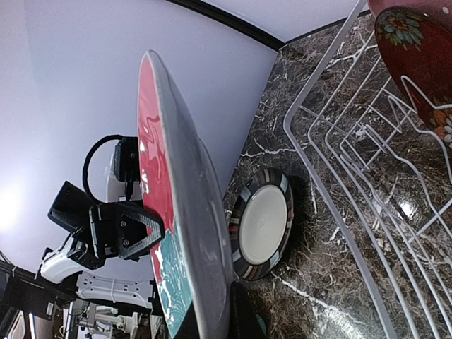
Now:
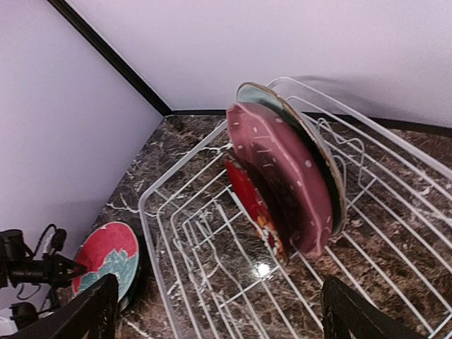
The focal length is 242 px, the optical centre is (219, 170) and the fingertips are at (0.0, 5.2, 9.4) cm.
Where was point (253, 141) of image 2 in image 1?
[409, 2]
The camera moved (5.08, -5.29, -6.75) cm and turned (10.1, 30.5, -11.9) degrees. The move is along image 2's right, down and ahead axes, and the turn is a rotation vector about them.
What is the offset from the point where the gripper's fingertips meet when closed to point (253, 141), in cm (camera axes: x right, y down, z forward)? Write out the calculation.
Same point in image 1: (409, 2)
Lens distortion: too large to triangulate
Depth ~ 28.9 cm
Right of the camera = (x - centre x) * depth / focal length = (253 - 219) * 28.9 / 242 = 4.1 cm
Down from the camera = (y - centre y) * depth / focal length = (141 - 170) * 28.9 / 242 = -3.5 cm
Offset = (right, down, depth) - fingertips = (4.1, -3.5, 28.9) - (0.0, 5.2, 9.4) = (4.1, -8.7, 19.5) cm
Would the fingertips close on that exact spot? no
